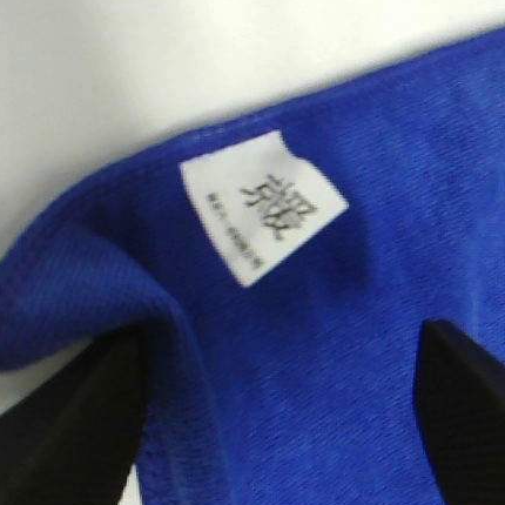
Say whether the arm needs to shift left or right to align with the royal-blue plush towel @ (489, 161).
right
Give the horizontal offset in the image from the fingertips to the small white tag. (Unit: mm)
3 to the left
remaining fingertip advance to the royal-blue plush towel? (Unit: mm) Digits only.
49
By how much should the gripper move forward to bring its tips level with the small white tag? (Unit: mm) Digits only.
11
